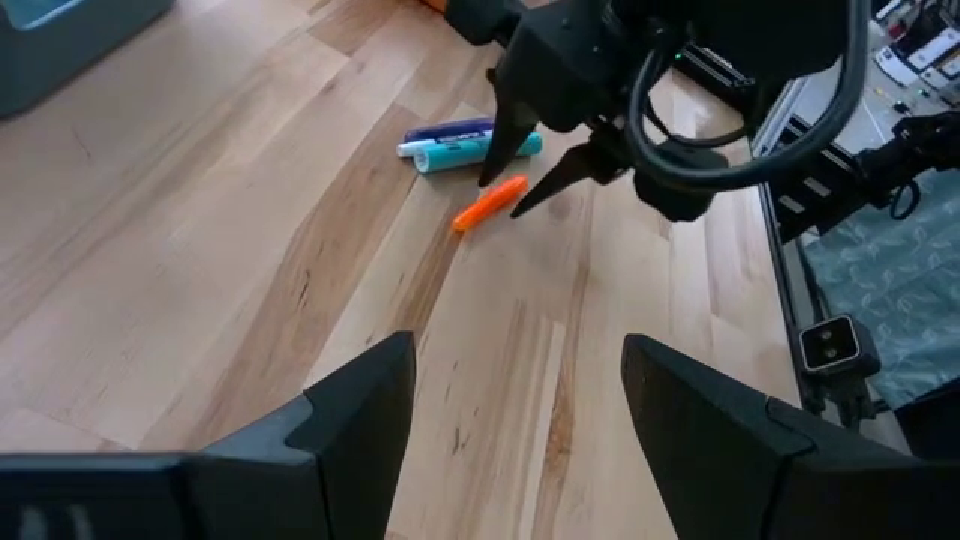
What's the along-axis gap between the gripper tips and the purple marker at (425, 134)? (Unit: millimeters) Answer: 270 millimeters
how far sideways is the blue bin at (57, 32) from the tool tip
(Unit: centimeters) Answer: Left: 20.9 centimeters
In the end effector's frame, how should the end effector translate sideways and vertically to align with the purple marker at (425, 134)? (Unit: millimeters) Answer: Left: 53 millimeters, up: 31 millimeters
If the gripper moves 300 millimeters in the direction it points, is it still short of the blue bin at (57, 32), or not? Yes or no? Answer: No
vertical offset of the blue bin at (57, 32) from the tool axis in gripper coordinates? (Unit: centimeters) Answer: Up: 8.5 centimeters
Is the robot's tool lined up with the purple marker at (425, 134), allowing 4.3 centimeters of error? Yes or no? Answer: No
